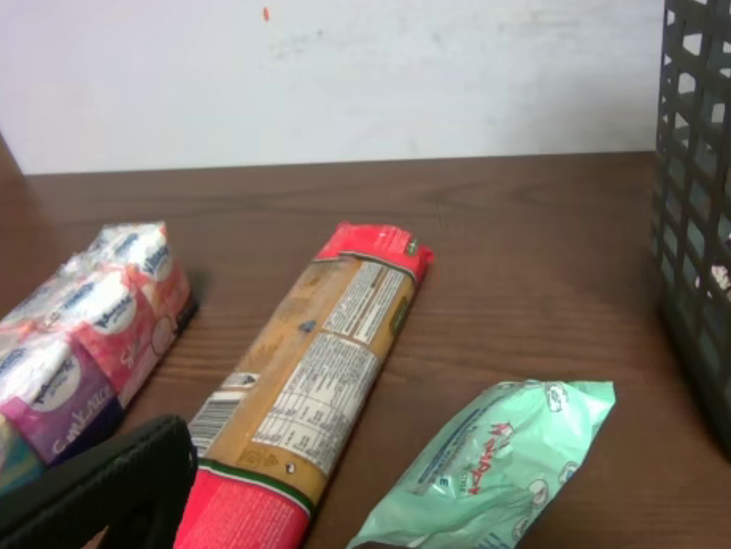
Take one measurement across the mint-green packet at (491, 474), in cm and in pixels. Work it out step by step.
Real size ~ 5.5 cm
Edge pixels: (440, 432), (538, 513)
Apparent size = sqrt((538 - 440)**2 + (513 - 432)**2) = 127 px
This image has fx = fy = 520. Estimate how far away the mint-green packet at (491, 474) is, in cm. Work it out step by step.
Depth = focal length * real size / apparent size = 520 * 5.5 / 127 = 22.5 cm
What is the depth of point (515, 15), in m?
0.524
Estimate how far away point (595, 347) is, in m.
0.344
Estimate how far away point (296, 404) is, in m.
0.277
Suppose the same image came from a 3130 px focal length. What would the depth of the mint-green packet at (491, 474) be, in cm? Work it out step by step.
Depth = focal length * real size / apparent size = 3130 * 5.5 / 127 = 135.6 cm
